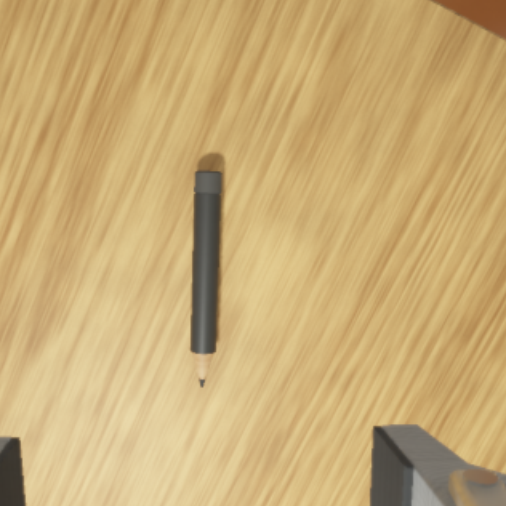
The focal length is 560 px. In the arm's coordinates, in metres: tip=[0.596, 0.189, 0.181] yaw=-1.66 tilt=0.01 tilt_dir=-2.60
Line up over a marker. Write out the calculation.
Marker: at (205, 269)
Where the gripper would land: (193, 295)
Error right in the image ~ 0.007 m
Error up in the image ~ 0.015 m
Image right, in the arm's axes = (cos(yaw), sin(yaw)) = (cos(-1.66), sin(-1.66)) = (-0.089, -0.996)
Image up, in the arm's axes = (-sin(yaw), cos(yaw)) = (0.996, -0.089)
Move = error right * image right + error up * image up = 0.007 * (-0.089, -0.996) + 0.015 * (0.996, -0.089) = (0.014, -0.008) m
New position = tip + move = (0.596, 0.189) + (0.014, -0.008) = (0.610, 0.181) m
Length of the move = sqrt(0.014**2 + (-0.008)**2) = 0.016 m
Lined up before the move (within 0.02 m)? 0.016 < 0.02, so yes
